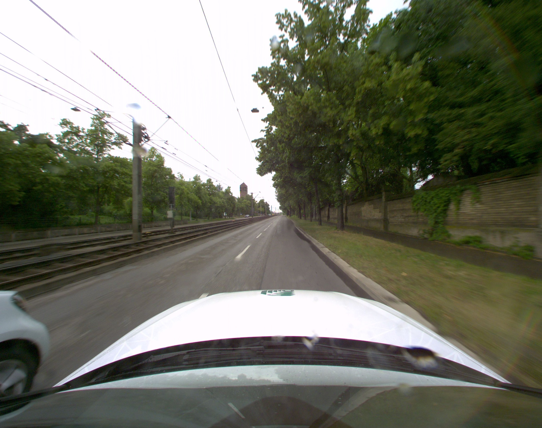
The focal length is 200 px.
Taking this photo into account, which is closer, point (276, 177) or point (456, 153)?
point (456, 153)

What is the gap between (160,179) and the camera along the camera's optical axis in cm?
3233

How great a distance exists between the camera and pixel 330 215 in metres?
30.8

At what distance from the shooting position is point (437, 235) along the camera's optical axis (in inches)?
362

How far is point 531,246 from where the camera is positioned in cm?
568

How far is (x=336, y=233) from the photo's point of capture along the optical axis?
12.5 metres

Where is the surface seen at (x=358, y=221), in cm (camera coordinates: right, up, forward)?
(800, -78, 1950)

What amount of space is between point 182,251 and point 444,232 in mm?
11276

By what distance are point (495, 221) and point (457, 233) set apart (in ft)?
5.20

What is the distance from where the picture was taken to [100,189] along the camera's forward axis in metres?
24.9

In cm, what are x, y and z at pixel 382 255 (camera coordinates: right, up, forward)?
(325, -125, 609)

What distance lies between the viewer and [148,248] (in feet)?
28.8

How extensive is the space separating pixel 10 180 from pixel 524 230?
27.5 metres

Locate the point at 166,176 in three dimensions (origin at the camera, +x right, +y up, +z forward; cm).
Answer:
(-1770, 589, 3320)

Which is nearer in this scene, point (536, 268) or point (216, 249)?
point (536, 268)

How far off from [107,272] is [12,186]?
16710 mm

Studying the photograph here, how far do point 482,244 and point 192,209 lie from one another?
42067 millimetres

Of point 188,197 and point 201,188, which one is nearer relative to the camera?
point 188,197

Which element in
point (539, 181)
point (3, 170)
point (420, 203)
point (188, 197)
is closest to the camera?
point (539, 181)

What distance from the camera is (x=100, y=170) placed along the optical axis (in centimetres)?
2057

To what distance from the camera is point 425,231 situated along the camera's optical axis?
384 inches

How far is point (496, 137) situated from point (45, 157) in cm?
2542

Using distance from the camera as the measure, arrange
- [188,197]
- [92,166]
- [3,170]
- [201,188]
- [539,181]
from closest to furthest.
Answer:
[539,181]
[3,170]
[92,166]
[188,197]
[201,188]
